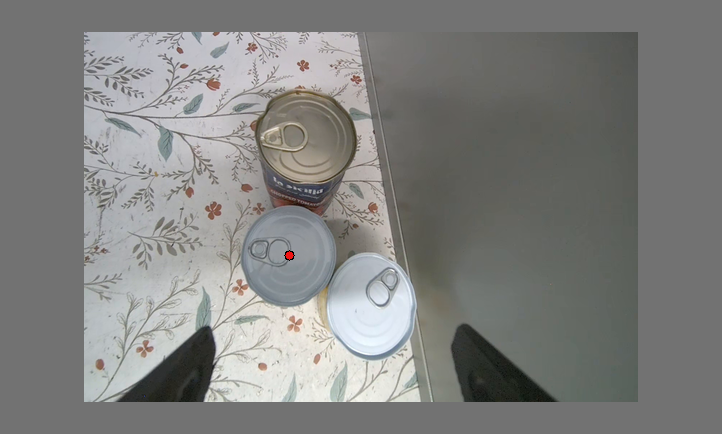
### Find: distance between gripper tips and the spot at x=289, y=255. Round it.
11 cm.

